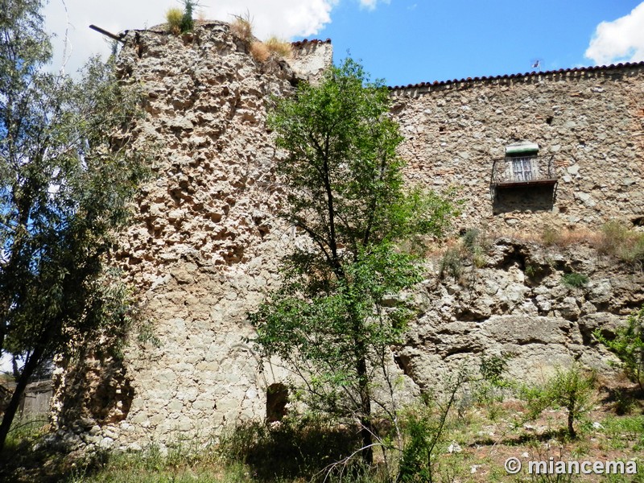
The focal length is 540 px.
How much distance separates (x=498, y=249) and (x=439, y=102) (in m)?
5.94

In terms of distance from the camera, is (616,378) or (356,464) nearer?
(356,464)

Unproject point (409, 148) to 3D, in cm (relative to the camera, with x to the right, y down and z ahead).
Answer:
(269, -286, 1655)

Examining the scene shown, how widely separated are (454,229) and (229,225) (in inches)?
279

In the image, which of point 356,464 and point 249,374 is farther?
point 249,374

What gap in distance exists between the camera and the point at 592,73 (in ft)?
53.3

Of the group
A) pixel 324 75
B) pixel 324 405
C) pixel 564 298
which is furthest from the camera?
pixel 564 298

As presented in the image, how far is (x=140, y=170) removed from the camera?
989 cm

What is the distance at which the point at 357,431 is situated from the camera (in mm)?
9773

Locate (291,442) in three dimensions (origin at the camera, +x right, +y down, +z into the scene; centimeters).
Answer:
(-56, 364, 975)

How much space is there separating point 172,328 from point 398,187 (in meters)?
5.02

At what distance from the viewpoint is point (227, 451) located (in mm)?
9406

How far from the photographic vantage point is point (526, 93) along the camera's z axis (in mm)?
16375

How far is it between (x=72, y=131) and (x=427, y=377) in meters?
8.52

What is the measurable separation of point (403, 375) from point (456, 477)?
3.82 m

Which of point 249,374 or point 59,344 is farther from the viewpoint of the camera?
point 249,374

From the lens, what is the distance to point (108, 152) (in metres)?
10.5

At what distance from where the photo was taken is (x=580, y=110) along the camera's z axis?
16031 millimetres

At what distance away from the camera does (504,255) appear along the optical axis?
12.9 meters

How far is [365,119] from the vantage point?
31.8 feet

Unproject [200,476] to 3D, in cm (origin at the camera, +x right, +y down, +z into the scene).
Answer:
(-198, 381, 873)

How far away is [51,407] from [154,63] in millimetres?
7489

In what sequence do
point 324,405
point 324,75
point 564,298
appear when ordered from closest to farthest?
point 324,405 < point 324,75 < point 564,298
